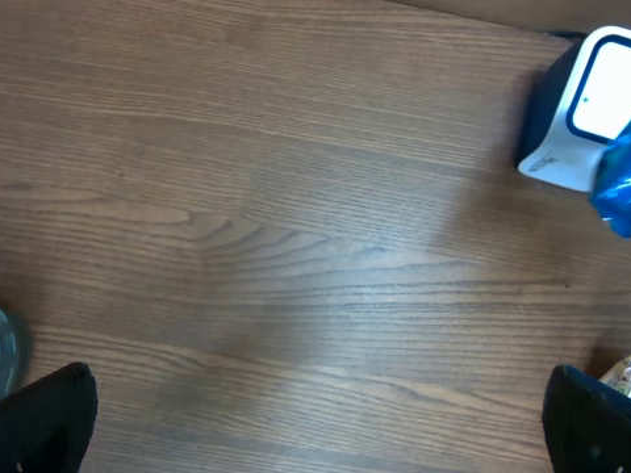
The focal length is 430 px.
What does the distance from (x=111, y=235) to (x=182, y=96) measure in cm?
14.9

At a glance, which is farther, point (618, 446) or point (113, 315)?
point (113, 315)

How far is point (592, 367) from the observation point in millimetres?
410

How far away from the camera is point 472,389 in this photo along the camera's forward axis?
40.0 centimetres

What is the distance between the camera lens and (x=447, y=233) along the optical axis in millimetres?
416

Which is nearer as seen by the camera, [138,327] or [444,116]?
[138,327]

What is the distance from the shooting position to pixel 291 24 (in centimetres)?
43.2

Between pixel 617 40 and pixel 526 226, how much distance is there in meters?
0.175

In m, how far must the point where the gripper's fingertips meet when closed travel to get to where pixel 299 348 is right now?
0.306

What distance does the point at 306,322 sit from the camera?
1.299ft

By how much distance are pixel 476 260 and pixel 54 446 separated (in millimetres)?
393

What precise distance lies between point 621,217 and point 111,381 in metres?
0.426

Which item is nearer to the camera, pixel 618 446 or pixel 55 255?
pixel 618 446

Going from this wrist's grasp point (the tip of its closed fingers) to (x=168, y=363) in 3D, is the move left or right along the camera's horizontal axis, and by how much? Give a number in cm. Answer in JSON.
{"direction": "left", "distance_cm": 13.1}

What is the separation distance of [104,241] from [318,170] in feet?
0.690

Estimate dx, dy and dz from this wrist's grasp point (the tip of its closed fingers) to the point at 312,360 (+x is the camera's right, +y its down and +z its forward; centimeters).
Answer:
(-0.2, 8.0, 29.7)

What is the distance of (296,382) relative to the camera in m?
0.389

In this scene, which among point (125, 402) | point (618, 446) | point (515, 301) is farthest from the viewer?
point (515, 301)

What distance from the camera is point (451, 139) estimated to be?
0.429 metres

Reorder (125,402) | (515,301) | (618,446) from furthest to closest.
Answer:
(515,301), (125,402), (618,446)

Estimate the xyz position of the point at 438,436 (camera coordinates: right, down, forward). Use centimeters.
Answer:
(11.4, 18.5, 39.2)

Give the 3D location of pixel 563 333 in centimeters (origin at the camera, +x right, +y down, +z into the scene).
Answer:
(24.1, 9.4, 41.2)

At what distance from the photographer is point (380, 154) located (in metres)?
0.421

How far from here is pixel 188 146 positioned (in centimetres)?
40.9

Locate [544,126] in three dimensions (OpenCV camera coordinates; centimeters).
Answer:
(20.8, -9.9, 38.4)

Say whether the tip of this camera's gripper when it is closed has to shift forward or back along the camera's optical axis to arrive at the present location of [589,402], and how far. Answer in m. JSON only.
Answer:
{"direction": "back", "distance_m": 0.018}

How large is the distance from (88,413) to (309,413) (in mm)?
321
